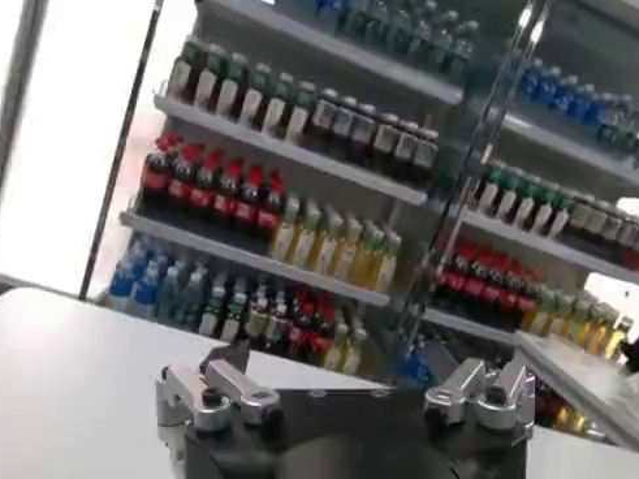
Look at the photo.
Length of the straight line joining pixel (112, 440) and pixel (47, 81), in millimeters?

Roughly 1860mm in a straight line.

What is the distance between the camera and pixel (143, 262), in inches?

It's about 55.6in away.

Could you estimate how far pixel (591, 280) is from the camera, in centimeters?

Looks like 196.6cm.

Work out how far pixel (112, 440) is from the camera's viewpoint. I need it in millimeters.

It's roughly 376mm from the lens.

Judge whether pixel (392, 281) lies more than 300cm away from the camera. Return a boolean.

false

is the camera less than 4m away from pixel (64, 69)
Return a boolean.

true

